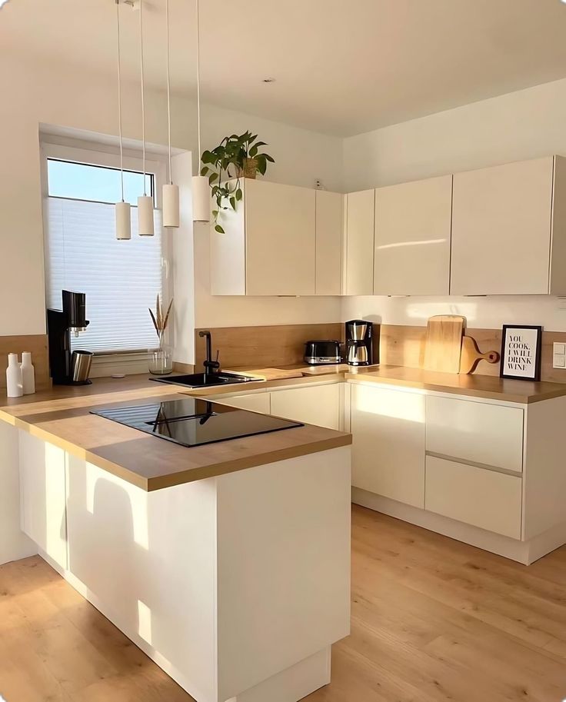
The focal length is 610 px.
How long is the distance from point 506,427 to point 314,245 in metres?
1.72

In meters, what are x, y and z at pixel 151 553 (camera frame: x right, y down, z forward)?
(-0.45, 0.69, 2.06)

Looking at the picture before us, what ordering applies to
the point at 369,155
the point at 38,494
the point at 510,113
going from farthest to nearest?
the point at 369,155
the point at 510,113
the point at 38,494

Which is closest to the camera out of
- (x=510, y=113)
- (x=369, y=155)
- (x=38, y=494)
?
(x=38, y=494)

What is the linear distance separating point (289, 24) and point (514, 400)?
204 cm

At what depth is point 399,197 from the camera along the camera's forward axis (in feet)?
12.4

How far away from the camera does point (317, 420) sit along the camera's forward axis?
3.70m

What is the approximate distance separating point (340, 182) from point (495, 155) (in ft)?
4.17

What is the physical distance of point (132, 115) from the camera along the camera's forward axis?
347cm

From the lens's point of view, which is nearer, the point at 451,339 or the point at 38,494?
the point at 38,494

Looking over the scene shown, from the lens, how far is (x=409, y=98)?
3668 millimetres

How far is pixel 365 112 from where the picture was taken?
3.96m

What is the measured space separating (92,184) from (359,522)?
8.38 ft

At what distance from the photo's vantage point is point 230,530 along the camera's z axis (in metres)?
1.80

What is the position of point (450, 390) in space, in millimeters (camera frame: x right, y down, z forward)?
(898, 211, 3256)

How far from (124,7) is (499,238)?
214 centimetres

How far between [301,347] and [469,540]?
1.75 meters

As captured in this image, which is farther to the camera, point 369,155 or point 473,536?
point 369,155

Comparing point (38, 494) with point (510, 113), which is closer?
point (38, 494)

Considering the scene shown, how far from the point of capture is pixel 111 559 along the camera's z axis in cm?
230

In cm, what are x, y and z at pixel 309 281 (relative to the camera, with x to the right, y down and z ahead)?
(18, -46, 402)

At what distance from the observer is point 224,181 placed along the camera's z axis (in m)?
3.87

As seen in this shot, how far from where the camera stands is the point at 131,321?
377 centimetres
